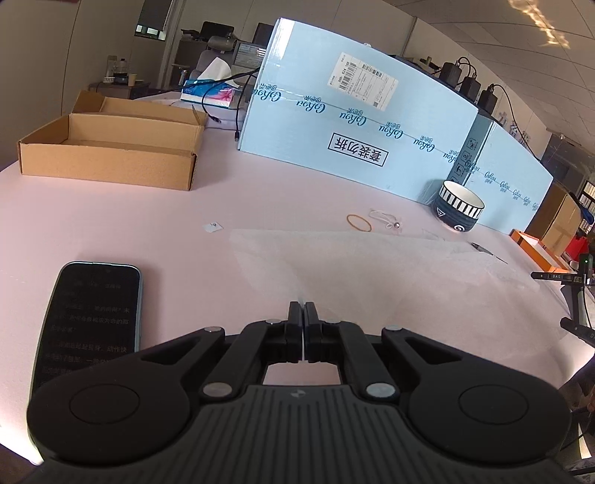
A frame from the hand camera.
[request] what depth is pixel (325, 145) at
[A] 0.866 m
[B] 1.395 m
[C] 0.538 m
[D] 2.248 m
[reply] [C]
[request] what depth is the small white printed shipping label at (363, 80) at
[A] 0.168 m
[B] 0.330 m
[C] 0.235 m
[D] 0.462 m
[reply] [D]
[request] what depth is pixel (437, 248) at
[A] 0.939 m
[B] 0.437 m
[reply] [B]
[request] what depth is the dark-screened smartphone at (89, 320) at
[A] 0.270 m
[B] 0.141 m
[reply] [B]
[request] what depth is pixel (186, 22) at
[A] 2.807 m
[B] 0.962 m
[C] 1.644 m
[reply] [A]
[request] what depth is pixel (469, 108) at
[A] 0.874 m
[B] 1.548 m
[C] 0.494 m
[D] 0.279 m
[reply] [C]
